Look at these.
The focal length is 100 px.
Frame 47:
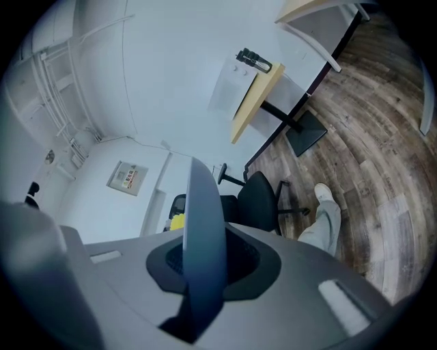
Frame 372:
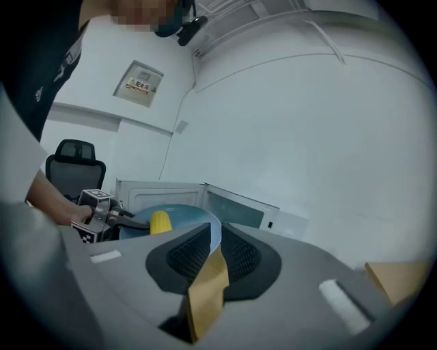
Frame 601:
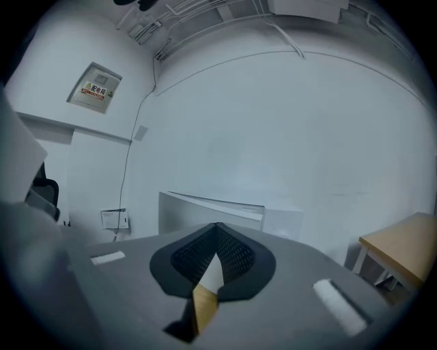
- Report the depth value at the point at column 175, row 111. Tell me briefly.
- The point at column 175, row 111 sits about 0.9 m away.
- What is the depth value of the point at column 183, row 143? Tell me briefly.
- Looks like 0.8 m.
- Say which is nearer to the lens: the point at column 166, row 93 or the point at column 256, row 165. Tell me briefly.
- Closer: the point at column 256, row 165
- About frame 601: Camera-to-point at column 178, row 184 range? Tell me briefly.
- Depth: 0.7 m.
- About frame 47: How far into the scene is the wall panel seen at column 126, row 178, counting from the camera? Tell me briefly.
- Roughly 1.3 m from the viewpoint.
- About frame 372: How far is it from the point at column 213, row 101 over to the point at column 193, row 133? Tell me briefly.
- About 0.4 m.
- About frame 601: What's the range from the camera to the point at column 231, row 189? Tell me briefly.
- About 0.6 m.
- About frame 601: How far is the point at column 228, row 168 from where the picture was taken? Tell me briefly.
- Roughly 0.6 m from the viewpoint.
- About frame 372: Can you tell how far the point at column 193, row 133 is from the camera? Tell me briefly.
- That's 1.1 m.
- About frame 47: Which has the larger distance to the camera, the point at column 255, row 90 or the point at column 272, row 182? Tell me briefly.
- The point at column 272, row 182 is further away.
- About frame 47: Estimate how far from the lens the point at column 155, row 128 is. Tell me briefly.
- The point at column 155, row 128 sits about 1.5 m away.
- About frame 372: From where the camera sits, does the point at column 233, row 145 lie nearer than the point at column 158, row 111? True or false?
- true
